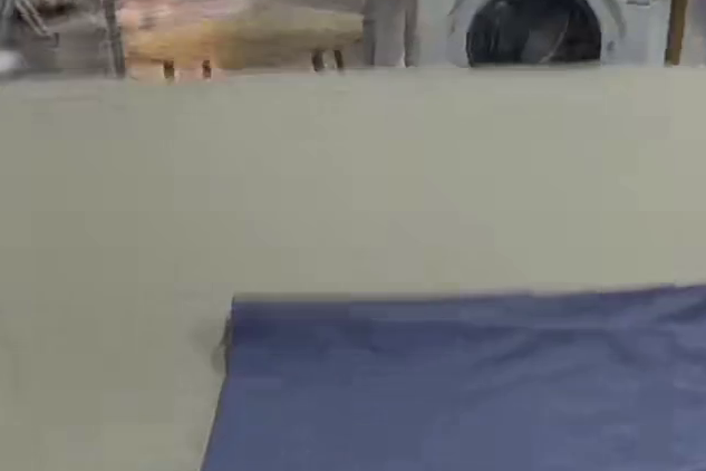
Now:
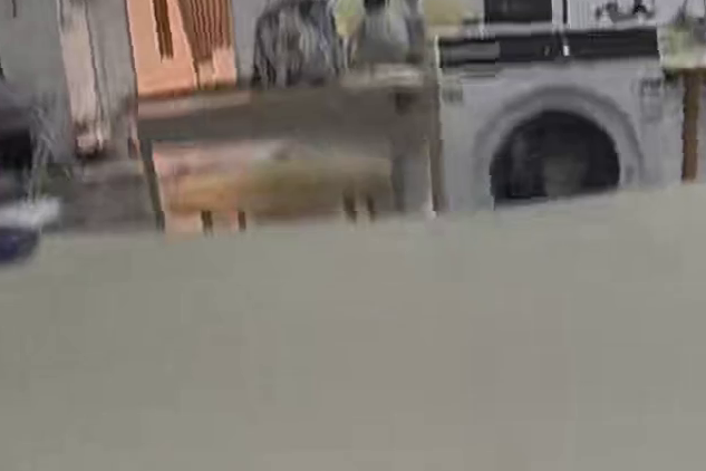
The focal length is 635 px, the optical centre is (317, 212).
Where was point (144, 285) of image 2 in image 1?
[95, 131]
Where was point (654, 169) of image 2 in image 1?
[636, 46]
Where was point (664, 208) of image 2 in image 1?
[651, 87]
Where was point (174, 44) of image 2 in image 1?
out of view
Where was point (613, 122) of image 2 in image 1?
out of view
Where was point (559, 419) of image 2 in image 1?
[539, 287]
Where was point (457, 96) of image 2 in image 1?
out of view
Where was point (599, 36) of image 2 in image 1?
out of view
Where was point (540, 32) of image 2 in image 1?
out of view
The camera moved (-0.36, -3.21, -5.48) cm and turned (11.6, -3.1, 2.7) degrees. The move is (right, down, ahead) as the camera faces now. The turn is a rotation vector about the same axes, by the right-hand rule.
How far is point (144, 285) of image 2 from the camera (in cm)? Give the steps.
Same point in image 1: (95, 131)
Lens distortion: too large to triangulate
Depth by eye ≈ 86.8 cm
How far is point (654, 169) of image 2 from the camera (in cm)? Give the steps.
Same point in image 1: (636, 46)
Lens distortion: too large to triangulate
Depth by eye ≈ 151.7 cm
